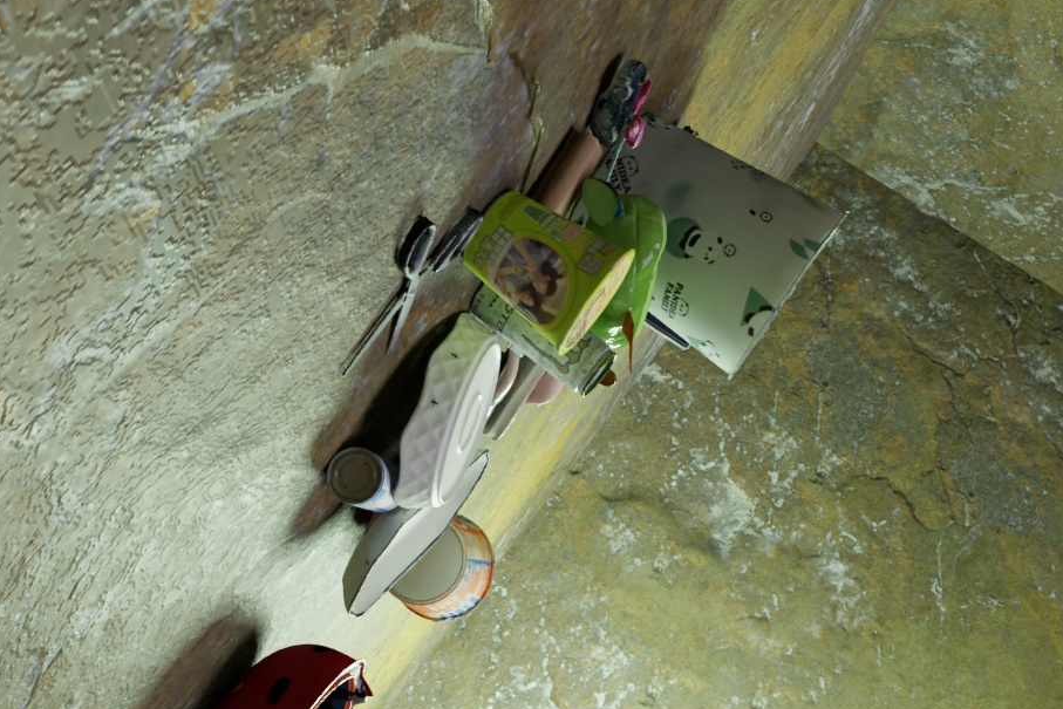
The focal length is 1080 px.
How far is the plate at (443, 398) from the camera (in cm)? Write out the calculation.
Opposite edges: (476, 317), (407, 508)
Physical size across the line of sight ≈ 20.2 cm
Size in pixels = √((476 − 407)² + (508 − 317)²) = 203 px
Distance = focal length × physical size / size in pixels = 1080 × 20.2 / 203 = 107.5 cm
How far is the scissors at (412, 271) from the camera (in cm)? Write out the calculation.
Opposite edges: (481, 213), (341, 374)
Physical size across the line of sight ≈ 17.1 cm
Size in pixels = √((481 − 341)² + (374 − 213)²) = 213 px
Distance = focal length × physical size / size in pixels = 1080 × 17.1 / 213 = 86.7 cm
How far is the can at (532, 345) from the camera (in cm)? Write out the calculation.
Opposite edges: (475, 292), (607, 376)
Physical size across the line of sight ≈ 15.5 cm
Size in pixels = √((607 − 475)² + (376 − 292)²) = 156 px
Distance = focal length × physical size / size in pixels = 1080 × 15.5 / 156 = 107.3 cm
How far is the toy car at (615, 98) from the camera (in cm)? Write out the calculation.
Opposite edges: (640, 61), (599, 142)
Physical size across the line of sight ≈ 8.6 cm
Size in pixels = √((640 − 599)² + (142 − 61)²) = 91 px
Distance = focal length × physical size / size in pixels = 1080 × 8.6 / 91 = 102.1 cm
